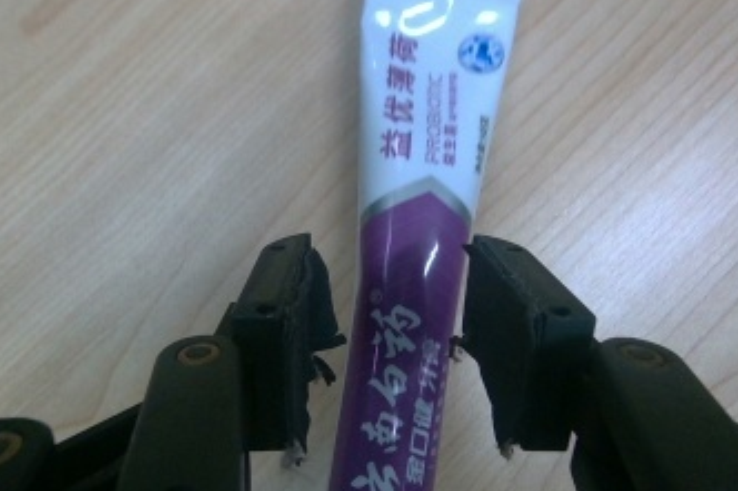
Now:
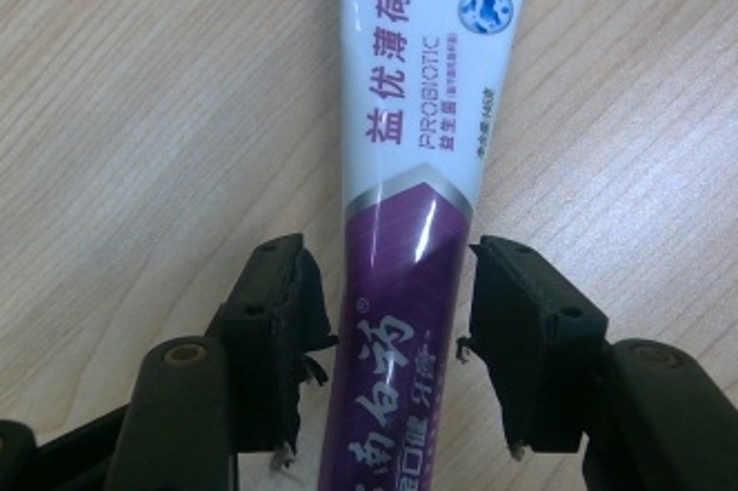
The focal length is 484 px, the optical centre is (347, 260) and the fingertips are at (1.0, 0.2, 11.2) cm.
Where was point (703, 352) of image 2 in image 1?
[686, 354]
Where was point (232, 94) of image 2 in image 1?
[264, 121]
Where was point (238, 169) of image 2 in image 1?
[267, 186]
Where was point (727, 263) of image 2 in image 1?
[703, 273]
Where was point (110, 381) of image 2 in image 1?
[139, 377]
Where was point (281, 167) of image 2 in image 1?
[304, 184]
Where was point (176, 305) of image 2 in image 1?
[205, 306]
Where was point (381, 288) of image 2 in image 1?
[392, 281]
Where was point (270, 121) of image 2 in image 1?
[296, 144]
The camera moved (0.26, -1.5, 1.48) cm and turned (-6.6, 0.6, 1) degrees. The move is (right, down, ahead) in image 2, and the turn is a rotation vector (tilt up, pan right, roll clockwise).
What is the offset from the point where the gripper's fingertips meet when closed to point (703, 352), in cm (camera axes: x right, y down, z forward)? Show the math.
Match in image 1: (686, 354)
Lens distortion: small
Without the rotation = (686, 354) rotated by (6.6, -0.6, -1) degrees = (675, 291)
Disparity in y = 291 - 352 = -61 px
Pixels from centre = 291 - 260 = 31 px
Depth = (focal length * move down - pixels from centre * move ahead) / disparity = (484 * (-1.5) - 31 * 1.48) / (-61) = (-726 - 45.88) / (-61) = -771.88 / (-61) = 12.7 cm
Right of the camera: about 9.5 cm
Down from the camera: about 2.4 cm
From the fingertips = (right, down, depth) - fingertips = (9.5, 2.4, 12.7) - (1.0, 0.2, 11.2) = (8.5, 2.2, 1.5) cm
Between the fingers? no
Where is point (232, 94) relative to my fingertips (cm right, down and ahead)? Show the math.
Match in image 1: (264, 121)
Lens distortion: small
Without the rotation = (264, 121) rotated by (6.6, -0.6, -1) degrees = (252, 60)
Disparity in y = 60 - 94 = -34 px
Pixels from centre = 60 - 260 = -200 px
Depth = (focal length * move down - pixels from centre * move ahead) / disparity = (484 * (-1.5) - (-200) * 1.48) / (-34) = (-726 - (-296)) / (-34) = -430 / (-34) = 12.6 cm
Right of the camera = (x - centre x) * depth / focal length = (232 - 347) * 12.6 / 484 = -3.0 cm
Down from the camera = (y - centre y) * depth / focal length = (94 - 260) * 12.6 / 484 = -4.3 cm
From the fingertips = (right, down, depth) - fingertips = (-3.0, -4.3, 12.6) - (1.0, 0.2, 11.2) = (-4.0, -4.5, 1.4) cm
Between the fingers? no
